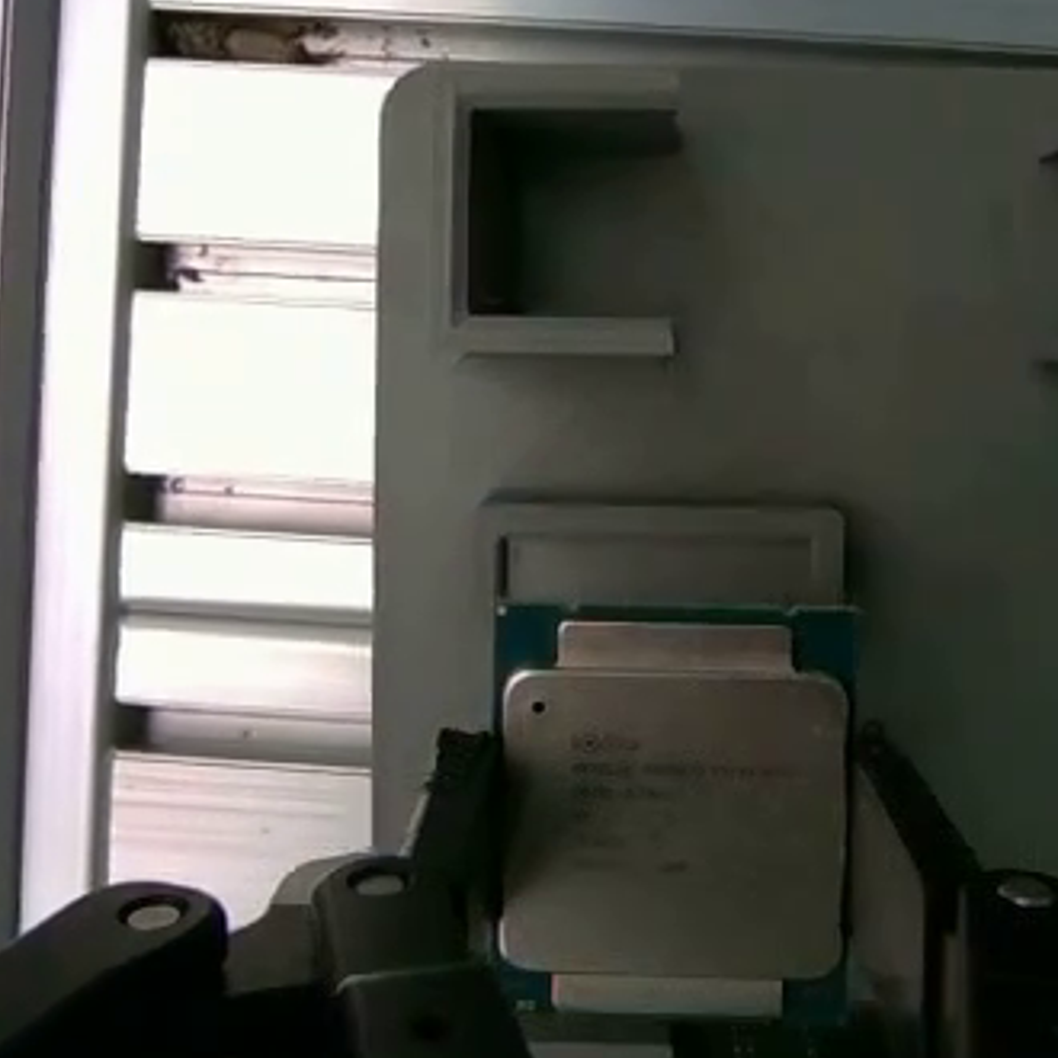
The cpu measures 41 millimeters across.
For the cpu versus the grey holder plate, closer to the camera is the cpu.
